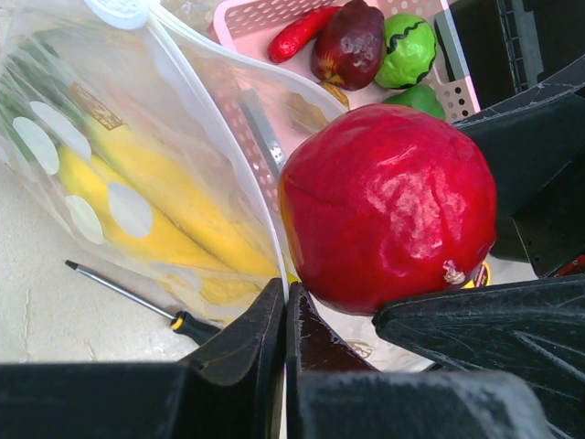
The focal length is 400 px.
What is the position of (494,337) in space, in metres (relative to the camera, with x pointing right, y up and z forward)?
(0.055, -0.032, 0.104)

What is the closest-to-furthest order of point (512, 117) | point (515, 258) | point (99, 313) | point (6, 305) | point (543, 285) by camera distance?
point (543, 285) < point (512, 117) < point (6, 305) < point (99, 313) < point (515, 258)

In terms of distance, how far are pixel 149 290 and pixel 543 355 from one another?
31.4 centimetres

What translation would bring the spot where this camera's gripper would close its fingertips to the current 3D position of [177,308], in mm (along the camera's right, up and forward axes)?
(-102, -56, 212)

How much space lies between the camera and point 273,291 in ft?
0.41

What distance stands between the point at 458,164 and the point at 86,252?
30.5cm

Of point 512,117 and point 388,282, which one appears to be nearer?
point 388,282

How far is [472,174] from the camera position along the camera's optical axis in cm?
11.2

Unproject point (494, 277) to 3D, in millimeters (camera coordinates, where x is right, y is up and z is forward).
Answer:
(335, -96, 639)

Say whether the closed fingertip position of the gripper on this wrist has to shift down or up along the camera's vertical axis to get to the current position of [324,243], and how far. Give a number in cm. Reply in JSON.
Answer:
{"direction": "up", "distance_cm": 1.8}

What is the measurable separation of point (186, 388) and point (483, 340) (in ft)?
0.31

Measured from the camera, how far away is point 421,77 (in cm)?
45.0

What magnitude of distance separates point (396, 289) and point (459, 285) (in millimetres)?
19

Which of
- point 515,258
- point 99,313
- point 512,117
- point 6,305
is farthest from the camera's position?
point 515,258

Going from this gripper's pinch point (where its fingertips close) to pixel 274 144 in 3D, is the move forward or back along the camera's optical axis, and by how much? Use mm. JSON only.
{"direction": "forward", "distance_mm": 174}

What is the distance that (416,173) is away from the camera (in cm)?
10.7

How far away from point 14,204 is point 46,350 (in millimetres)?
114

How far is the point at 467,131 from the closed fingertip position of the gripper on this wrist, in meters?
0.09

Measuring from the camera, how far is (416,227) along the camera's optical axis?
107 mm

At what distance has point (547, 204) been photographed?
6.76 inches

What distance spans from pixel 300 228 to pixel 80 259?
264 mm

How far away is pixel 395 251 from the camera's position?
108 mm

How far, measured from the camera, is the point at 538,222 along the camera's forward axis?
0.573 feet

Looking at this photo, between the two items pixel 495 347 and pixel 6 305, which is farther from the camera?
pixel 6 305

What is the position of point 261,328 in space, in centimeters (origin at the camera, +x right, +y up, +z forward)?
(-0.7, -2.6, 9.4)

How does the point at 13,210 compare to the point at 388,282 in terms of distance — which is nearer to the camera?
the point at 388,282

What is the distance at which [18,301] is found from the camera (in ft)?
0.98
